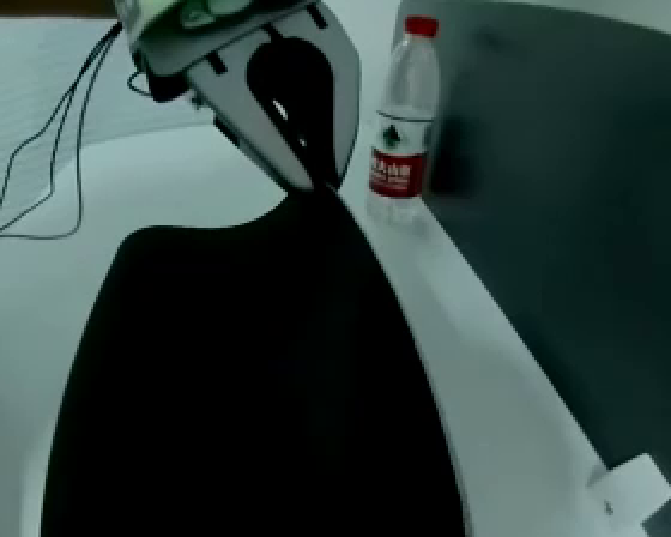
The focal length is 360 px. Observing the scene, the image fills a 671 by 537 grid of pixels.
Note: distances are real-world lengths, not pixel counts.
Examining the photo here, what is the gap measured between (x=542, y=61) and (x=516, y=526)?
0.340 meters

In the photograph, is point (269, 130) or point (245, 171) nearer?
point (269, 130)

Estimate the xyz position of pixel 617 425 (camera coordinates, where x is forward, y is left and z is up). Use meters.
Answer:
(0.168, -0.178, -0.093)

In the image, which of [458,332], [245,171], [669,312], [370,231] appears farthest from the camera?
[245,171]

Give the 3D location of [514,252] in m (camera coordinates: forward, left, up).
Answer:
(0.300, -0.153, 0.021)

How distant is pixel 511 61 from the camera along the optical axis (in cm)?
29.2

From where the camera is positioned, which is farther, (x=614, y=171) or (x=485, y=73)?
(x=485, y=73)

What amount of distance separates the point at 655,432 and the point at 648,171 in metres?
0.154

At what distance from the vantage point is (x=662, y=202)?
0.483 ft

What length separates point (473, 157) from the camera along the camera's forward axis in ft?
1.212

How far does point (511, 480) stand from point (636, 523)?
8.8cm

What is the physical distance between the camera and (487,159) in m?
0.340

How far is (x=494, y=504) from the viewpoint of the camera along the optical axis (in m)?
0.174

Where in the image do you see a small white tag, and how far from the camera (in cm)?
(633, 487), 13.3 cm

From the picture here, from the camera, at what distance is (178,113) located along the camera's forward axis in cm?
86.5

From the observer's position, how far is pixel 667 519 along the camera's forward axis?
112 millimetres

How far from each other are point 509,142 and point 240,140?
0.218 metres

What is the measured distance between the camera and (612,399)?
0.176 meters
